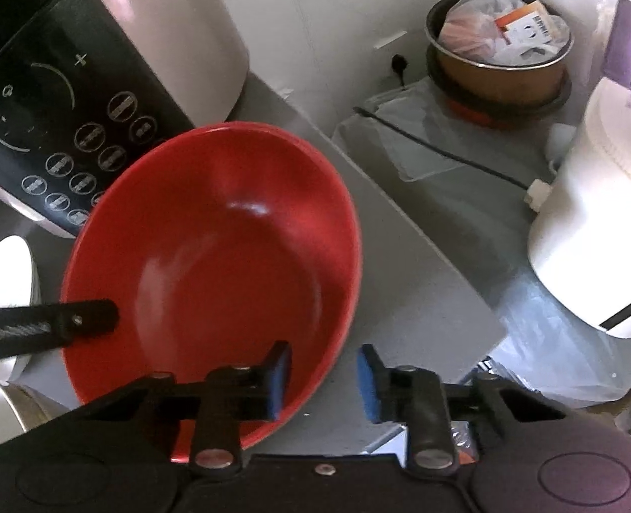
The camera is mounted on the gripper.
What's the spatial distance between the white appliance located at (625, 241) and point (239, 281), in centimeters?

approximately 32.0 centimeters

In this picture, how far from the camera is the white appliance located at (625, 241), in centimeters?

approximately 24.5 centimeters

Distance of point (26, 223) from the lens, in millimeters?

approximately 351 millimeters

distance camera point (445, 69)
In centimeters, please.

approximately 50.7 centimeters

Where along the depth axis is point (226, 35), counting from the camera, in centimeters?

approximately 24.8 centimeters

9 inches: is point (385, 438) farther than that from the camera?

no

